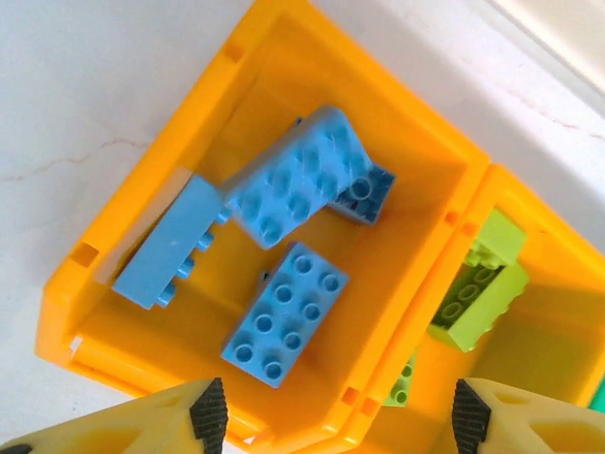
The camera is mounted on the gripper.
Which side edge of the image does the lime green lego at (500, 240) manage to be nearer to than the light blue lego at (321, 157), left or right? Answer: Right.
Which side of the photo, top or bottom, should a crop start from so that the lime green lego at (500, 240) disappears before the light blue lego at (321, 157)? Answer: Bottom.
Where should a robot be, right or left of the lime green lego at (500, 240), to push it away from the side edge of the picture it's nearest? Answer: Right.
